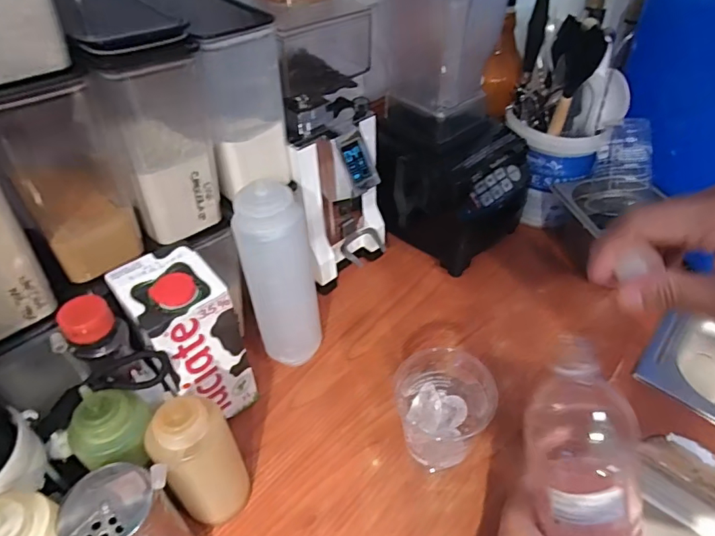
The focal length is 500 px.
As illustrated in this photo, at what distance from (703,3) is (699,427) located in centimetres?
54.4

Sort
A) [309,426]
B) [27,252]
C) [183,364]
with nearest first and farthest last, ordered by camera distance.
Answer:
[27,252] → [183,364] → [309,426]

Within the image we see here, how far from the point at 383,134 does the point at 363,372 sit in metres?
0.34

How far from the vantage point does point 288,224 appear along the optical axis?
49.3 centimetres

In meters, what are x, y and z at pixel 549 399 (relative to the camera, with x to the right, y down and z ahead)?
(0.140, 0.095, 0.346)

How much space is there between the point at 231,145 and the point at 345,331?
11.05 inches

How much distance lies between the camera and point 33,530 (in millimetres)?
361

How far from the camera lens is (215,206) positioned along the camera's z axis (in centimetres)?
52.8

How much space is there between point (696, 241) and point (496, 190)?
18.41 inches

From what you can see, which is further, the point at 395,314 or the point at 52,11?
the point at 395,314

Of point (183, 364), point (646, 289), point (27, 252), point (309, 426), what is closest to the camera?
point (646, 289)

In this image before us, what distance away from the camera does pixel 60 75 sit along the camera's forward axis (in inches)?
15.53

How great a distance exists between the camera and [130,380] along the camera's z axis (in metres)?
0.47

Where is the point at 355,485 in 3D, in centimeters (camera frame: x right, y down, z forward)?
(0.1, 22.7, 52.6)

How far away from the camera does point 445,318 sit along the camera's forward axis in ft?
2.22

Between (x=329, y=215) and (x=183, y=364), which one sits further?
(x=329, y=215)

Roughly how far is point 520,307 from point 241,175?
1.289 feet

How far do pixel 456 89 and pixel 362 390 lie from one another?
36.8 cm

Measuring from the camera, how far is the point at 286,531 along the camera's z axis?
49.6 centimetres

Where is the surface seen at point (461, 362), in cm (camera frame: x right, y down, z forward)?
(10.6, 9.4, 48.8)

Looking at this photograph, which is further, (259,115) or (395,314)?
(395,314)

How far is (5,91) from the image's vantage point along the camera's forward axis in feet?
1.23

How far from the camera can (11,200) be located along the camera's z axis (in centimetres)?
40.0
